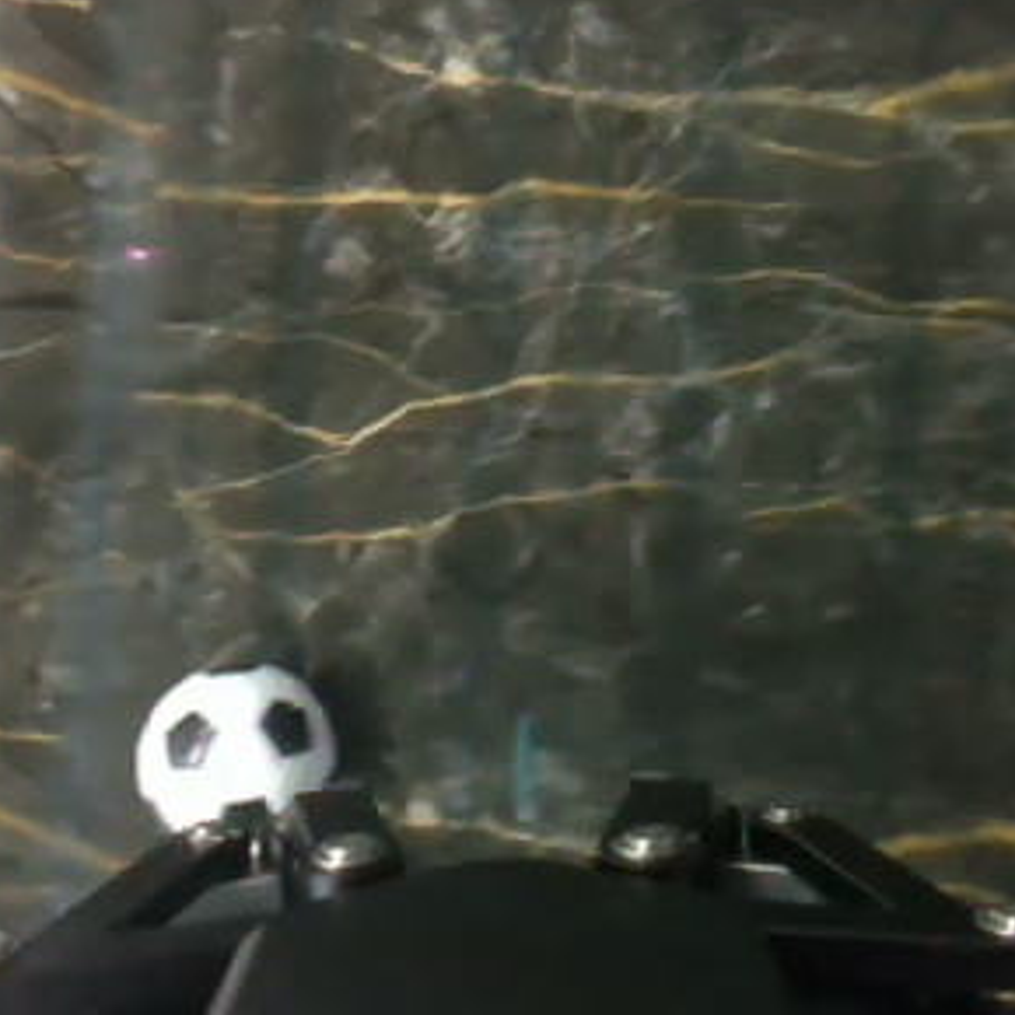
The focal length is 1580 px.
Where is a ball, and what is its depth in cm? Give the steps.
Position in the image: (232, 743)
Edge pixels: (136, 762), (327, 721)
Apparent span = √((327 − 136)² + (762 − 721)²) = 195 px
Real span ≈ 3.6 cm
Depth = focal length × real span ÷ apparent span = 1580 × 3.6 ÷ 195 = 29.2 cm
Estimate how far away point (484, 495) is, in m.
0.31
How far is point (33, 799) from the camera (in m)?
0.32
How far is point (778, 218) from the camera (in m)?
0.31
